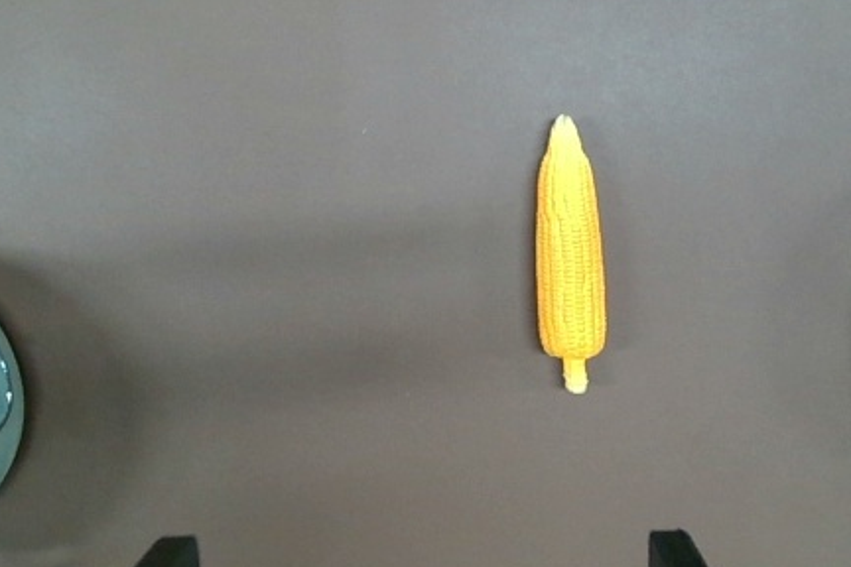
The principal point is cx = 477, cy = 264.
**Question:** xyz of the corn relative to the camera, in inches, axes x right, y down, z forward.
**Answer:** (2.5, -0.5, 21.9)

